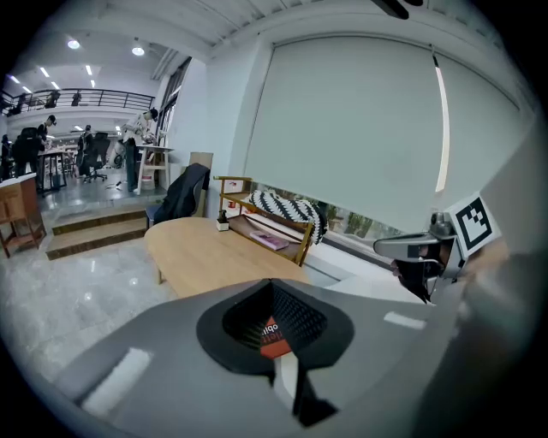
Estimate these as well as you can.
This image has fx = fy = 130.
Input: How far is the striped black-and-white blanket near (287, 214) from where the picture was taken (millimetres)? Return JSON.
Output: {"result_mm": 630}
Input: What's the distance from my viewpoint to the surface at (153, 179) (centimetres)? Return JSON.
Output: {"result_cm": 188.1}
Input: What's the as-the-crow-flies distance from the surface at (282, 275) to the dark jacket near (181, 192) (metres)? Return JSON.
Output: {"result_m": 0.990}
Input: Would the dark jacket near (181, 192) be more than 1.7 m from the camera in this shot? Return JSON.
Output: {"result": false}
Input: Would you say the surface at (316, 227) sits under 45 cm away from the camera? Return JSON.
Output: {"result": false}
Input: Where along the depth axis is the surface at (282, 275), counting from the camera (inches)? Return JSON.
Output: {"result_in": 22.4}
